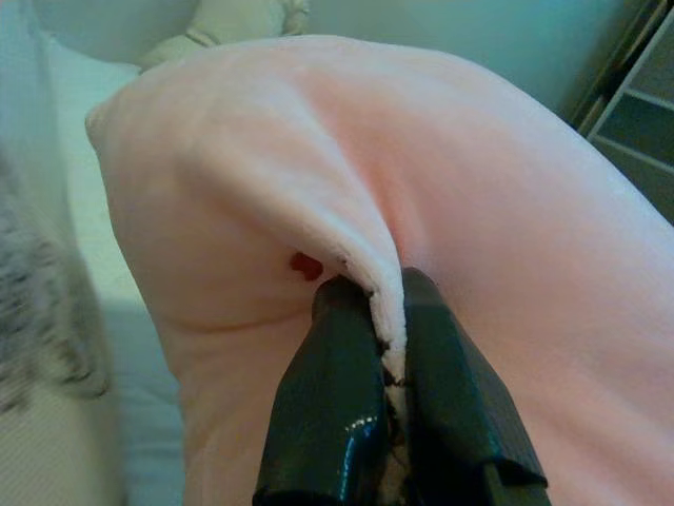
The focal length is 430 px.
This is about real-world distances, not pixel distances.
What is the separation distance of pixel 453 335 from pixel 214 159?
0.213ft

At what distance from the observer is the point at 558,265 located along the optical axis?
3.90 inches

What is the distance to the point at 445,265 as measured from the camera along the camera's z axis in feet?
0.328

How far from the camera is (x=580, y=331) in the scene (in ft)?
0.317

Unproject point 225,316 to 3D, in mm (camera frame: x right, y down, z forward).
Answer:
(-33, 17, 121)

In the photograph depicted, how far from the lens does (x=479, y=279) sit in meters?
0.100

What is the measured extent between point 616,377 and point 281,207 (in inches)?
3.18

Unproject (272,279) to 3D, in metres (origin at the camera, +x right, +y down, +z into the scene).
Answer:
(-0.017, 0.006, 0.101)

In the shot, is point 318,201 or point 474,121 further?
point 474,121

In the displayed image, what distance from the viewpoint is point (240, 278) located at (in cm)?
10.7

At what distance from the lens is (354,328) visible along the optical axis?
6.6 centimetres

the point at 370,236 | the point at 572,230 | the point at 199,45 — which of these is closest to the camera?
the point at 370,236

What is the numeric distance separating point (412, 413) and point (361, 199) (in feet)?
0.145

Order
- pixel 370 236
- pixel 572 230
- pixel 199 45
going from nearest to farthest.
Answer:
pixel 370 236, pixel 572 230, pixel 199 45

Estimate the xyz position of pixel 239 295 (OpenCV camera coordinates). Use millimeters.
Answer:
(-27, 11, 113)

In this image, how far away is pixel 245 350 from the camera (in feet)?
0.400

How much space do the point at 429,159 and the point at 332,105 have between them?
0.029 metres

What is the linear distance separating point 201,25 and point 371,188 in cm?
99.2

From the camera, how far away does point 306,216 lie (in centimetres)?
7.6

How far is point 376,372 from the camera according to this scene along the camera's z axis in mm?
61

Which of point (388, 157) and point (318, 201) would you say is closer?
point (318, 201)

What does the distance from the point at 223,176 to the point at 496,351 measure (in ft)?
0.237
